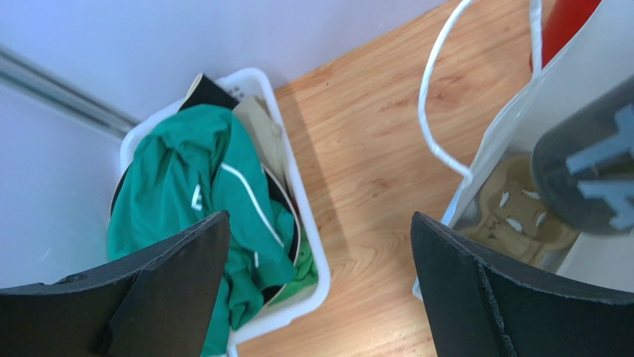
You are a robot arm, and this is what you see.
How much further along its pointing direction must the tool tip go to reach the level of the green garment located at <194, 176>? Round it.
Answer: 15 centimeters
gripper has to go left to reach the green garment located at <194, 176>? Reply YES or NO.
Answer: YES
